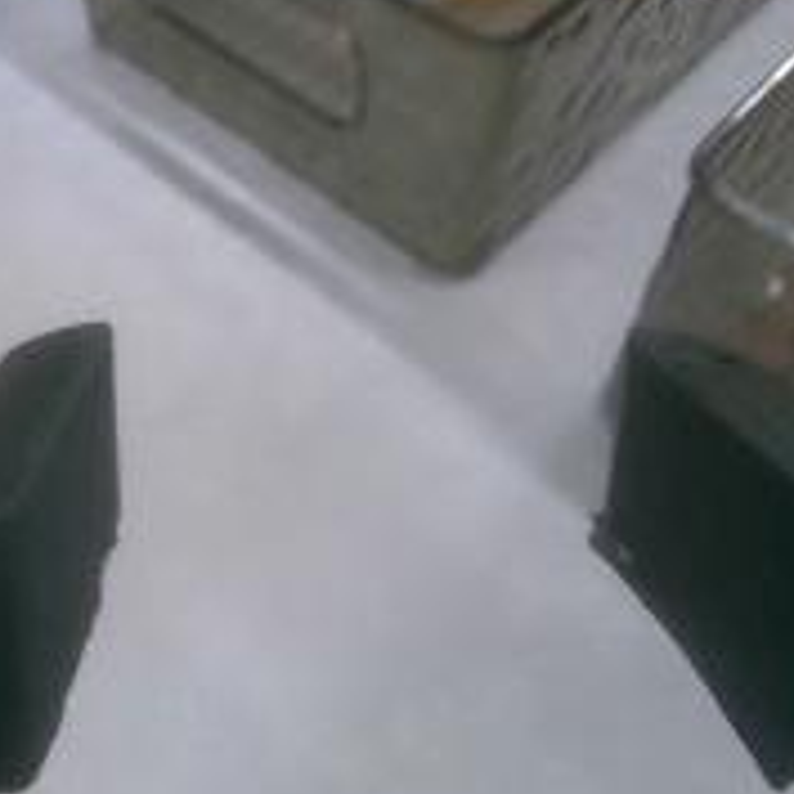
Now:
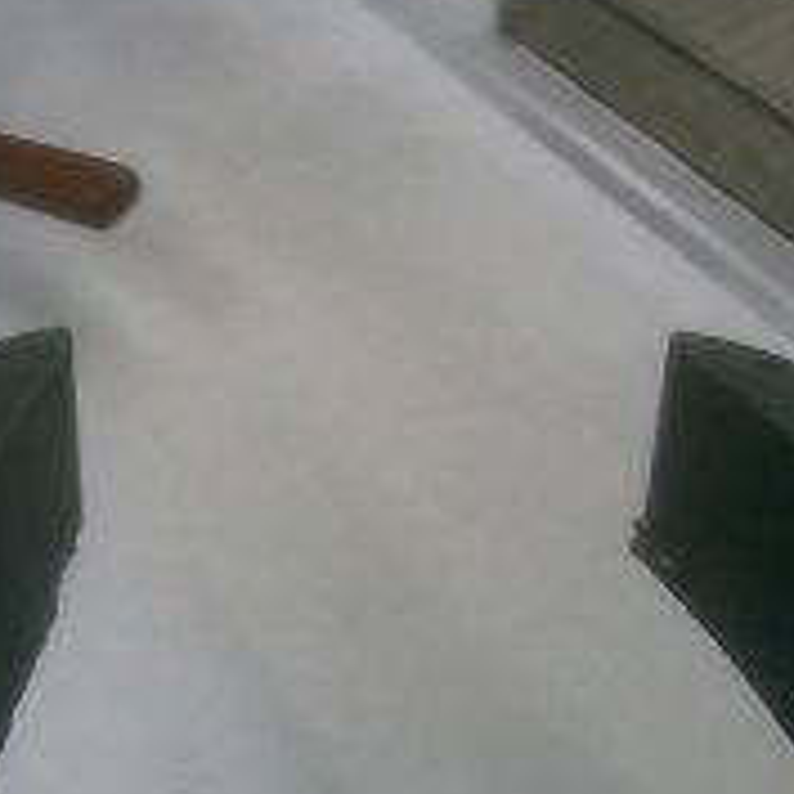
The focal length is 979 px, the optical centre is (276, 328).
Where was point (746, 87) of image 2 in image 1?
[285, 83]
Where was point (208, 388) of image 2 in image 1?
out of view
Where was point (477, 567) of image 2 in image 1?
hidden
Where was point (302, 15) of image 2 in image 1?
out of view
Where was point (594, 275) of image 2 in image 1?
[177, 284]
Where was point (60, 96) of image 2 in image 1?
out of view
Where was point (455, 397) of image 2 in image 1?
hidden
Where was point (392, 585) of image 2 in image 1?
out of view
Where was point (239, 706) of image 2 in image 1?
out of view
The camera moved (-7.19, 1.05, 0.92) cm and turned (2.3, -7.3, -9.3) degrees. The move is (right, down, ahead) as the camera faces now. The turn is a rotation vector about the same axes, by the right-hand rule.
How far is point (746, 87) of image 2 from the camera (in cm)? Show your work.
Same point in image 1: (285, 83)
Lens distortion: small
With the camera's turn undone = (285, 83) rotated by (-2.3, 7.3, 9.3) degrees = (446, 136)
Disparity in x = 446 - 746 = -300 px
Pixels from centre = 446 - 276 = 170 px
Depth = (focal length × move right - pixels from centre × move ahead) / disparity = (979 × (-7.19) - 170 × 0.92) / (-300) = (-7039.01 - 156.4) / (-300) = -7195.41 / (-300) = 24.0 cm
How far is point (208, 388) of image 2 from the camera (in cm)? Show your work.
Same point in image 1: out of view, so can't triangulate
Depth by eye ≈ 22.7 cm
